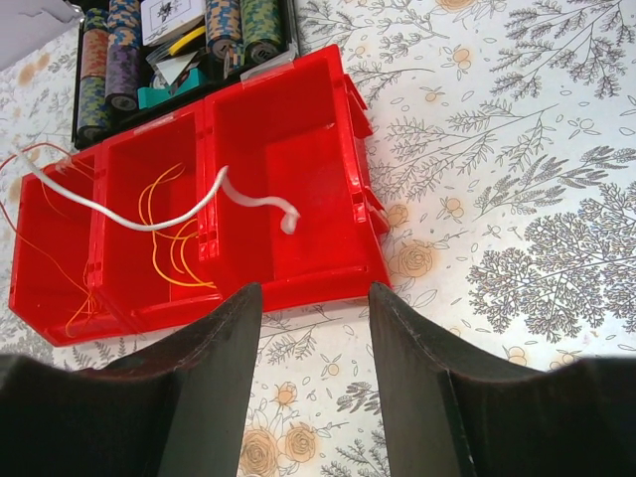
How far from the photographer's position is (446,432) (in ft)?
0.20

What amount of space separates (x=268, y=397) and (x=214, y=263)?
12.7cm

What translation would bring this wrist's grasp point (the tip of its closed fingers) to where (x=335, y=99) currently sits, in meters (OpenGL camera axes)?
(0.013, 0.119, -0.122)

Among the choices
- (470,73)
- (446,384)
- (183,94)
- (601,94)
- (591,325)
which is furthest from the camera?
(183,94)

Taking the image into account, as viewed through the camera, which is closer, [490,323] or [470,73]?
[490,323]

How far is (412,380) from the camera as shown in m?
0.08

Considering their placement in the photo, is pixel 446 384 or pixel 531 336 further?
pixel 531 336

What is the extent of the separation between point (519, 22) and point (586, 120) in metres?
0.10

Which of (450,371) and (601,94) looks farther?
(601,94)

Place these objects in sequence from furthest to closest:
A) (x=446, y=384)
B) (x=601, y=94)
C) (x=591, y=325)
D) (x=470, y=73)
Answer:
(x=470, y=73)
(x=601, y=94)
(x=591, y=325)
(x=446, y=384)

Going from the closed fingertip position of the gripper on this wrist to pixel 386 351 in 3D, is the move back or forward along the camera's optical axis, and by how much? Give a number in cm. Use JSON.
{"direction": "back", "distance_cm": 3.6}

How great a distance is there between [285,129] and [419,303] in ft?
0.64

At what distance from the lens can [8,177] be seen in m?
0.57

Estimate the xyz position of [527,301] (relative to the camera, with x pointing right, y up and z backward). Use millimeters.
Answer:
(144, -40, -267)

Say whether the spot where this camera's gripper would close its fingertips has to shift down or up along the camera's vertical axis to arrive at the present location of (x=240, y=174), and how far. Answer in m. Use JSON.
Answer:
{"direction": "up", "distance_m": 0.077}

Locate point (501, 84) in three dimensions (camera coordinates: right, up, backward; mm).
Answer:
(144, 125, -306)

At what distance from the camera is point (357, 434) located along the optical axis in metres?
0.29

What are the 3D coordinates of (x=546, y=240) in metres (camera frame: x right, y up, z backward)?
(0.159, 0.001, -0.270)

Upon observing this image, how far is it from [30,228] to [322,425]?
1.152ft

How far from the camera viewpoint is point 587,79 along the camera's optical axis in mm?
281

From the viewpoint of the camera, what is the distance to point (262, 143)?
0.37m

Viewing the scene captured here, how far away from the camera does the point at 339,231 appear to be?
0.33 meters

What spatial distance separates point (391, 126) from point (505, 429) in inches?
12.45

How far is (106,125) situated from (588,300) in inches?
19.55

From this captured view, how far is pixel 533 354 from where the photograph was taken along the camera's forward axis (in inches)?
10.19

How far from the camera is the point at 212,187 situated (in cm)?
29.7

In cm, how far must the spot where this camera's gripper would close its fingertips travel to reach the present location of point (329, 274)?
13.3
